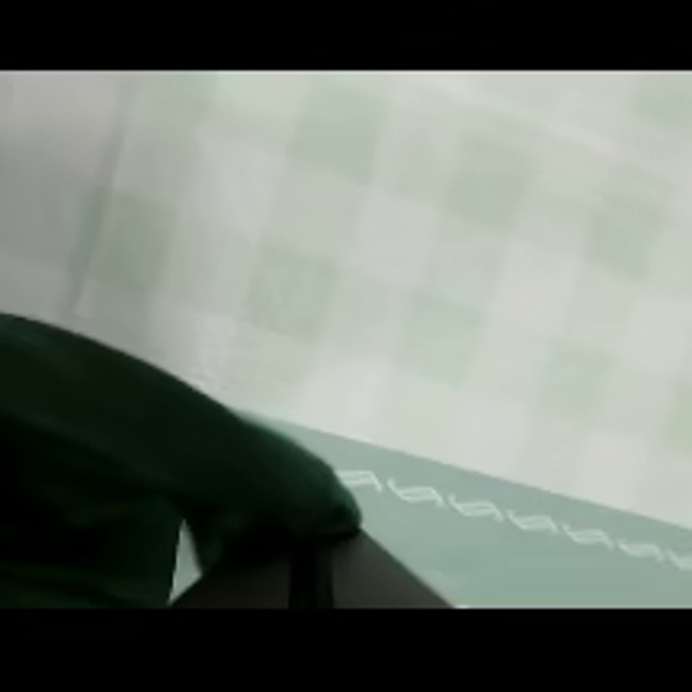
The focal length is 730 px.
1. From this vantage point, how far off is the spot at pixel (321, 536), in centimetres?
I'd estimate 16.3cm.
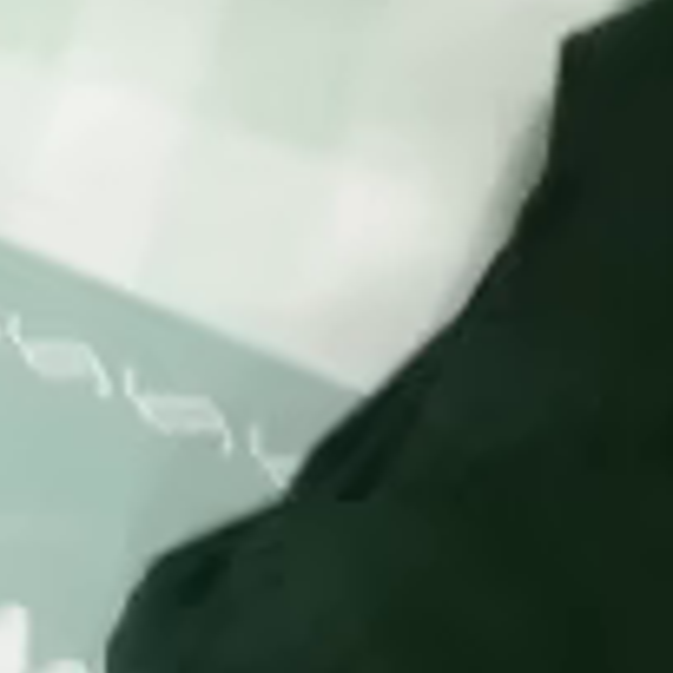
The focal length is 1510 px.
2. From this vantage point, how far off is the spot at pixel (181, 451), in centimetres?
I'd estimate 31.9cm.
